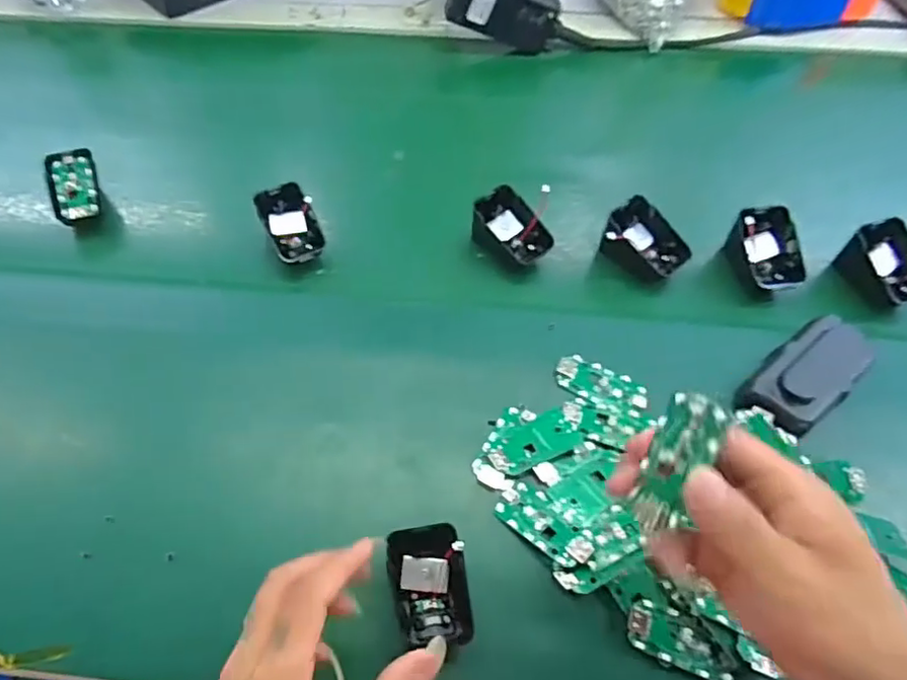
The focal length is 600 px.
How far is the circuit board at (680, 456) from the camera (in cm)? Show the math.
Edge pixels: (707, 396), (647, 537)
True size: about 7.0 cm
Size in pixels = sqrt((707 - 647)^2 + (537 - 396)^2) = 153 px
Distance = focal length * true size / size in pixels = 600 * 7.0 / 153 = 27.5 cm
